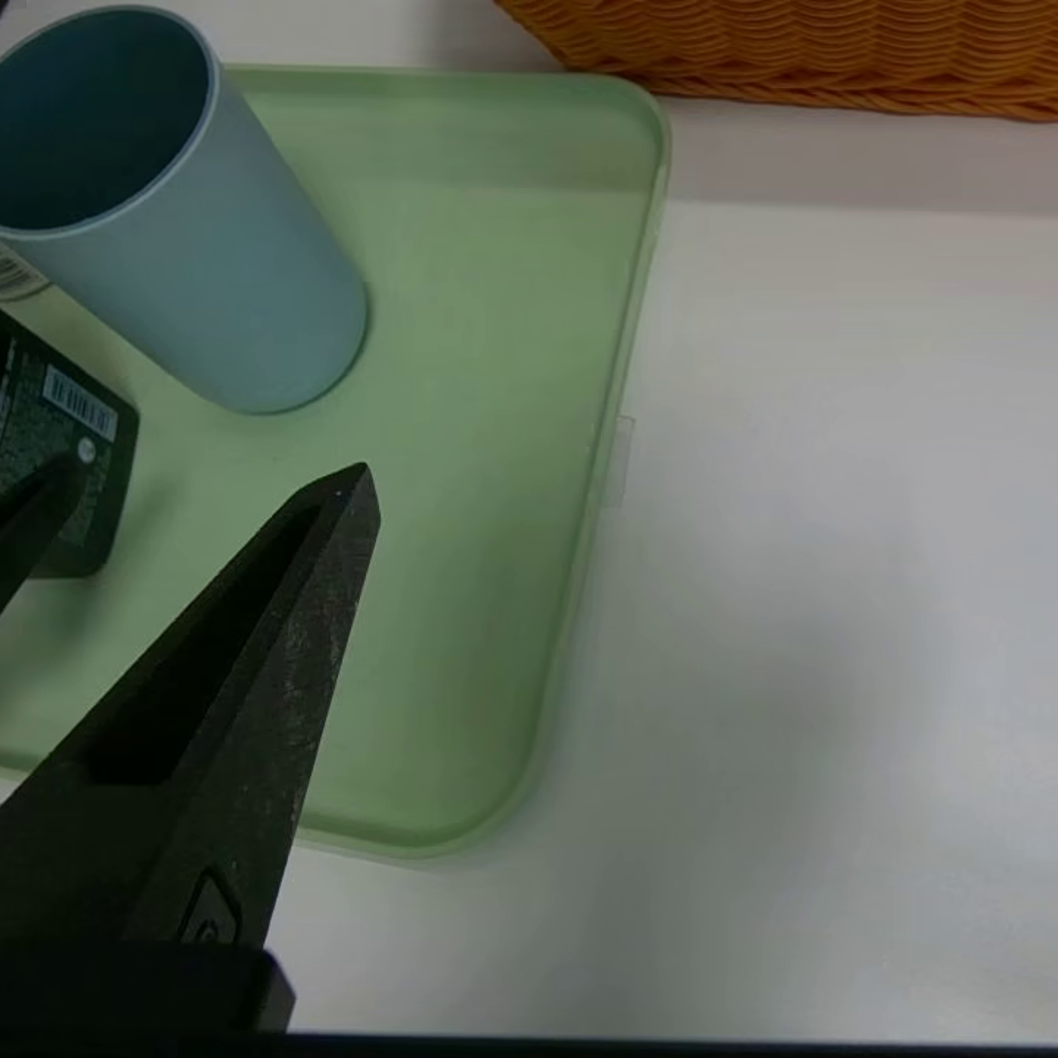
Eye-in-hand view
Q: Does the width of the cup exceed 2 in? Write 1 for yes and 0 for no.
A: 1
Q: Is it left or right that the cup needs to move in order to be horizontally centred in the image?
A: right
Q: Compared with the tray @ x=481, y=174, is the cup on the right or the left in the picture?
A: left
